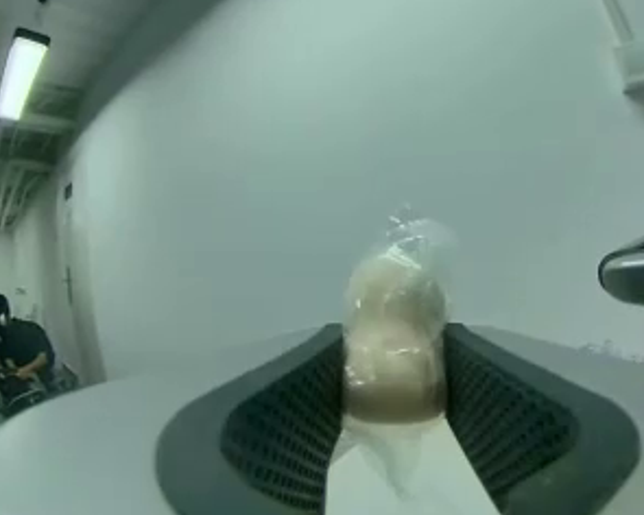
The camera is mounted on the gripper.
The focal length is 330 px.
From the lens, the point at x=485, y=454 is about 0.083 metres away.
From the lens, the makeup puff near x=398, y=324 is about 0.097 metres away.
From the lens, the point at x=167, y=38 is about 1.411 metres away.
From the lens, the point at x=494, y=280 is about 0.645 metres away.
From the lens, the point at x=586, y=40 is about 0.424 metres away.
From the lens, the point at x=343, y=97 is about 0.807 metres away.
